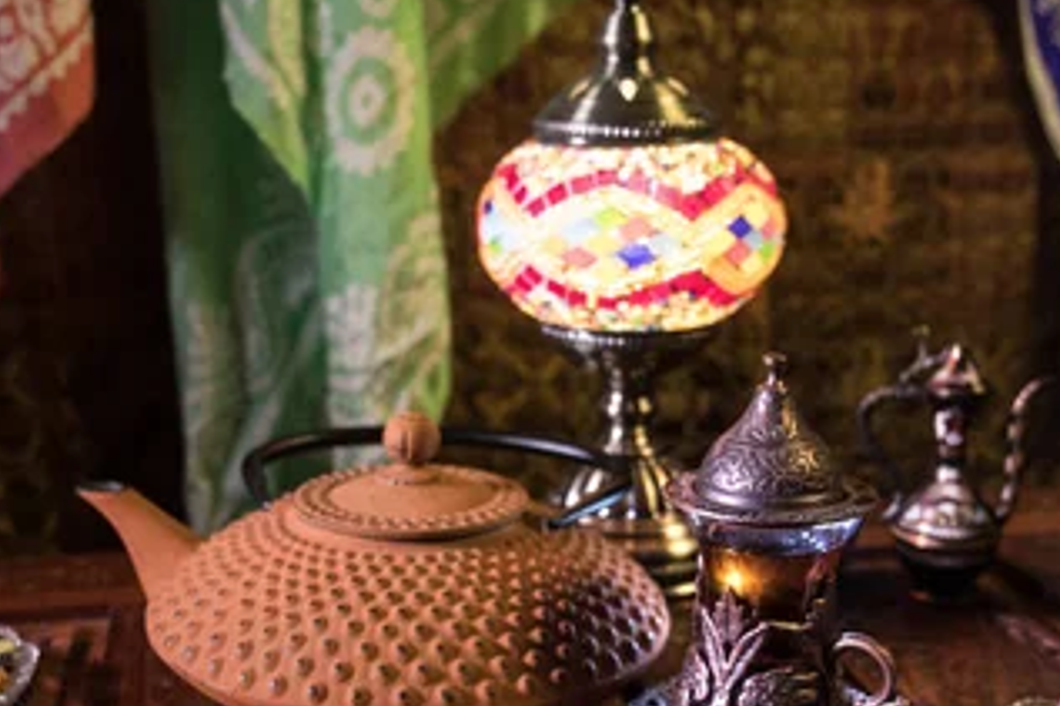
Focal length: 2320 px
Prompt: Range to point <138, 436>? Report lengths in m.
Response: 1.24 meters

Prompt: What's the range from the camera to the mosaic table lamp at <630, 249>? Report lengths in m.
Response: 0.95 meters

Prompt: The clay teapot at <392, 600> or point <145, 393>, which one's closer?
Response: the clay teapot at <392, 600>

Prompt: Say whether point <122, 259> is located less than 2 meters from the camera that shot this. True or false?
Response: true

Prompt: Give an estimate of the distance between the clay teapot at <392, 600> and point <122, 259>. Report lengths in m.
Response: 0.44 meters

